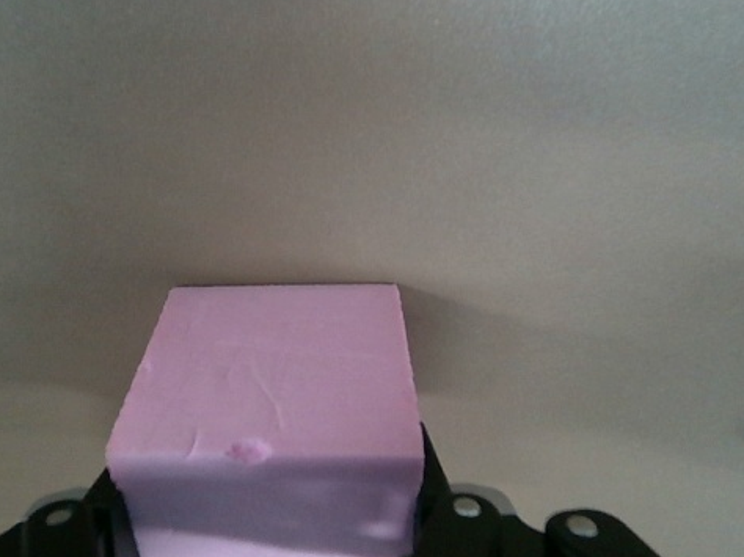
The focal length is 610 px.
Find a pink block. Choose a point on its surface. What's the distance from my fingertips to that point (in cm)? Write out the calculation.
Where the fingertips would meet: at (281, 444), depth ≈ 16.4 cm
Pink block: at (266, 433), depth ≈ 12.1 cm
Ahead = object depth - fingertip depth = 12.1 - 16.4 = -4.3 cm
Right of the fingertips ≈ 0.0 cm
Down from the fingertips ≈ -1.8 cm
Distance = sqrt(ahead^2 + right^2 + down^2) = sqrt((-4.3)^2 + 0.0^2 + (-1.8)^2) = 4.7 cm
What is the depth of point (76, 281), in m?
0.167
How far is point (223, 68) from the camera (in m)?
0.139
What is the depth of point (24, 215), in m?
0.158
